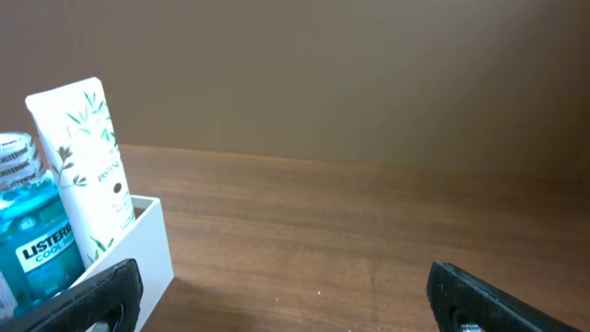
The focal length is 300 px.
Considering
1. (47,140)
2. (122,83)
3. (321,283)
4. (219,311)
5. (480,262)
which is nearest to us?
(47,140)

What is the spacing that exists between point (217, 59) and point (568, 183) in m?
0.728

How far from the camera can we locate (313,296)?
12.39 inches

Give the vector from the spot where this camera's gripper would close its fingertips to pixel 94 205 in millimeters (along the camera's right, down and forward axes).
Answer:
(-152, -4, 134)

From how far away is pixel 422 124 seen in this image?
1.895 feet

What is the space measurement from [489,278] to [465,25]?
0.400 metres

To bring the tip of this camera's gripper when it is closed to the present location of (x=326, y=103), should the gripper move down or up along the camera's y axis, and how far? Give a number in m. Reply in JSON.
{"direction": "up", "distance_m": 0.153}

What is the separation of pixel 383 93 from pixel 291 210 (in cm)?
28.5

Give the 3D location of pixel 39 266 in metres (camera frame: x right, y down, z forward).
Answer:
(-0.202, 0.081, 0.236)

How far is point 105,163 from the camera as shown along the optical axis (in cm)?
23.8

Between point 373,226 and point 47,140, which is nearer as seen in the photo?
point 47,140

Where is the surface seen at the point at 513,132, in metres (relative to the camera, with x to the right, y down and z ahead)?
(0.422, -0.062, 0.566)

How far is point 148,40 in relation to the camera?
22.02 inches

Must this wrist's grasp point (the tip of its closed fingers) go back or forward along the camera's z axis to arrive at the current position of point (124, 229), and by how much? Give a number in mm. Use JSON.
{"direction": "forward", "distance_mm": 163}

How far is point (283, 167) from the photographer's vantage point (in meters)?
0.591

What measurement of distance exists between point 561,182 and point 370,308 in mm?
550

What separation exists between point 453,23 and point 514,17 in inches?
3.76

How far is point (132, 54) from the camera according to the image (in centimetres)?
57.5

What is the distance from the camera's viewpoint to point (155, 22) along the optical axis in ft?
1.784

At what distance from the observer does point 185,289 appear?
316 mm

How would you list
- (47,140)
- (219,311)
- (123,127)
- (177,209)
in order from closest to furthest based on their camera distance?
(47,140) < (219,311) < (177,209) < (123,127)

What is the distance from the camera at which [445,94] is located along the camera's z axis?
1.797ft

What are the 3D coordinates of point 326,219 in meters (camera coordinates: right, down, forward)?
(0.051, 0.081, 0.440)

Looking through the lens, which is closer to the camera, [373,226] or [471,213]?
[373,226]

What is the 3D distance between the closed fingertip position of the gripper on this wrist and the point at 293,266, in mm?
271

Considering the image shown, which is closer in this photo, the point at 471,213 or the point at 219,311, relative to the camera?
the point at 219,311

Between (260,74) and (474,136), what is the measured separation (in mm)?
430
